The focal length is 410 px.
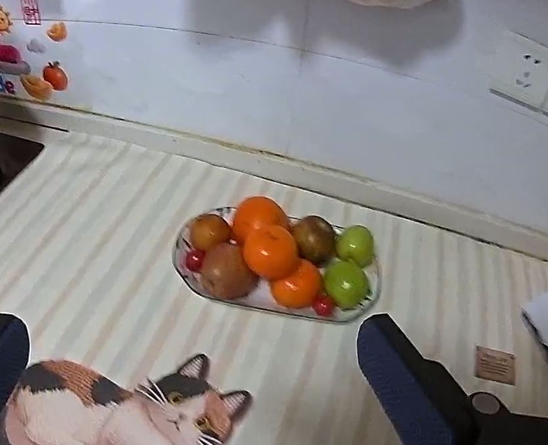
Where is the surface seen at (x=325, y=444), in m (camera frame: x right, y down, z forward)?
(0.066, 0.240, 0.397)

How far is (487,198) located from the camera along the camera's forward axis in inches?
23.48

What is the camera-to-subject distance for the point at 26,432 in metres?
0.341

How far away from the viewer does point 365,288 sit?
0.490 meters

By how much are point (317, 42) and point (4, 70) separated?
60.6 centimetres

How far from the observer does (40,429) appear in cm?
34.8

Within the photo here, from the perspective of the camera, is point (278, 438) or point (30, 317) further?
point (30, 317)

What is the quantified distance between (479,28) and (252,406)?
1.697 ft

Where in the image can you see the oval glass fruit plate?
[370,285]

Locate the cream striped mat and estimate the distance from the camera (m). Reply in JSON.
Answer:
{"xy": [88, 252], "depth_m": 0.520}

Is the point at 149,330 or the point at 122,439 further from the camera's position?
the point at 149,330

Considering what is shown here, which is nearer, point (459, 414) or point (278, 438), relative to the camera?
point (459, 414)

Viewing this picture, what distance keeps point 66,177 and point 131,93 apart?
180 mm

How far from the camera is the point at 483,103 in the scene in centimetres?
49.1

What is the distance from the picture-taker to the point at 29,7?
1.729 ft

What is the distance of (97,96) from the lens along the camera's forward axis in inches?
25.30

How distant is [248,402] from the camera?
1.376 ft

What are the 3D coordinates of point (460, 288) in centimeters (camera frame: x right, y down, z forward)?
(28.4, 10.0, 56.4)

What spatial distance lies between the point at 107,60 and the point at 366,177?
18.03 inches
